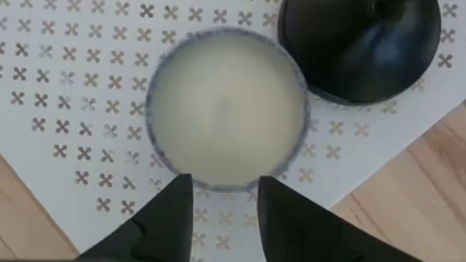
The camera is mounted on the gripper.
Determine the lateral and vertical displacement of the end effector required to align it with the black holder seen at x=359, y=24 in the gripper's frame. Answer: 5.3 cm right / 4.5 cm up
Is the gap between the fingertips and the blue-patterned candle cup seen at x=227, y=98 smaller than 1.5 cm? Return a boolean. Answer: false
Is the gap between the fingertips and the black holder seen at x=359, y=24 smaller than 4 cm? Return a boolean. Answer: false
